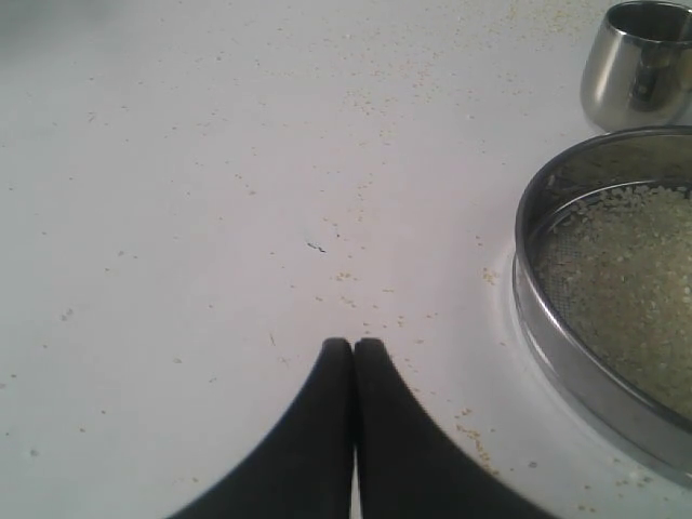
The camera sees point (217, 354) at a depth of 10.8 in.
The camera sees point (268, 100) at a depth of 18.0 in.
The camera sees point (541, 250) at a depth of 11.9 in.
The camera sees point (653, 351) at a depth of 9.9 in.
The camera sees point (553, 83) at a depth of 17.4 in.
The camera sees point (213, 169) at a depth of 15.4 in.
